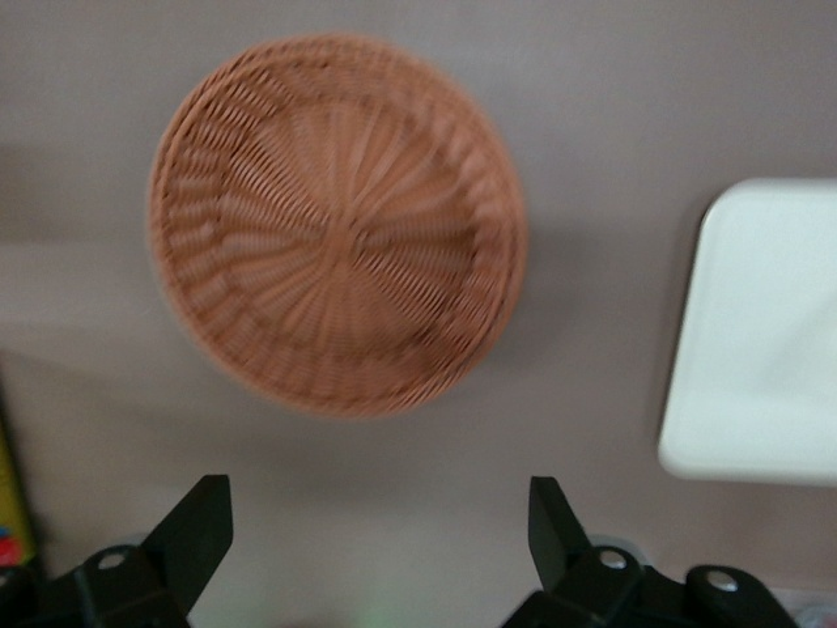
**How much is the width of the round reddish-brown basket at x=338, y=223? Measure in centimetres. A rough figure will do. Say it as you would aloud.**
twenty-nine centimetres

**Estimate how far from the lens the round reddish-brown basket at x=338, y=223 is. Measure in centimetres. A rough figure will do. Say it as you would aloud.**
forty-two centimetres

